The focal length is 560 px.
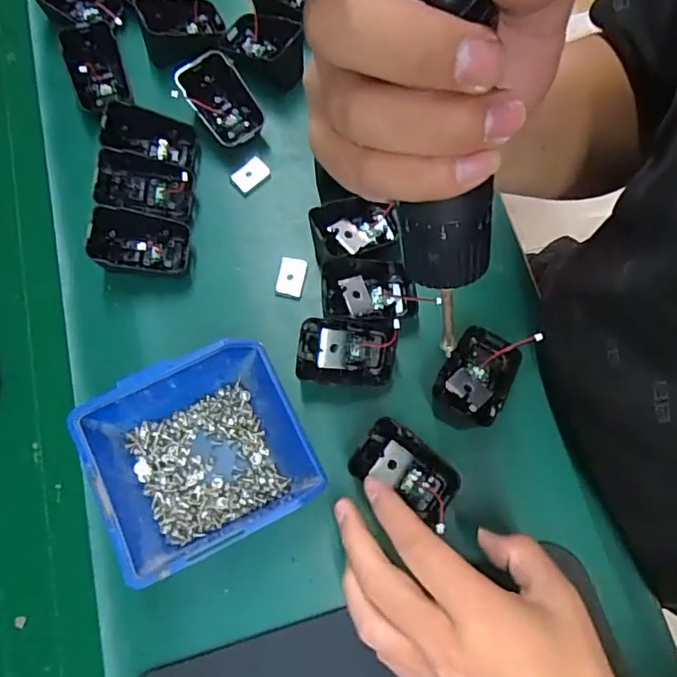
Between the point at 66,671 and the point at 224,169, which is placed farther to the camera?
the point at 224,169

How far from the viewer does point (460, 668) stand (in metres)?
0.253

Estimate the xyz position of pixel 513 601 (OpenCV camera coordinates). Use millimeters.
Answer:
(81, 122, 259)

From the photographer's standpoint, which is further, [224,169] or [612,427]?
[224,169]

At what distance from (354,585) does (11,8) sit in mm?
557

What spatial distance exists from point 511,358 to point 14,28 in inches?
19.98

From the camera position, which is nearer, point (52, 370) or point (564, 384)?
point (564, 384)

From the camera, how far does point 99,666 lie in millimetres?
354

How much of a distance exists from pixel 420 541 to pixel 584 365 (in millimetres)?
144

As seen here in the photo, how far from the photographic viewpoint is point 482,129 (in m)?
0.158

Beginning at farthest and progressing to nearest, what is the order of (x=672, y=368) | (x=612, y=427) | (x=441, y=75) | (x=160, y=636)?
(x=160, y=636)
(x=612, y=427)
(x=672, y=368)
(x=441, y=75)

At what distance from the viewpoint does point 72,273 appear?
1.398 ft

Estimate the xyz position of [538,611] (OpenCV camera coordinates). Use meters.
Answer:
(0.093, 0.127, 0.259)

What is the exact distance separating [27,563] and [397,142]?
377mm

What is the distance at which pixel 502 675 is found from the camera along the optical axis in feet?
0.796

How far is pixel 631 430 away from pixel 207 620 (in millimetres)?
276

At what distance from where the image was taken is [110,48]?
456 millimetres

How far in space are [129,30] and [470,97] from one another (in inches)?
17.04

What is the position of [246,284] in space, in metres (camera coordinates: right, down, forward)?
(-0.070, -0.041, 0.427)

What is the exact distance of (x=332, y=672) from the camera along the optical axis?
346 millimetres

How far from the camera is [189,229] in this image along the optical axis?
0.432 m

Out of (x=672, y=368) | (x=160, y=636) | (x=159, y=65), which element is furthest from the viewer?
(x=159, y=65)

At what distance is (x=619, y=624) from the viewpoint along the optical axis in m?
0.338
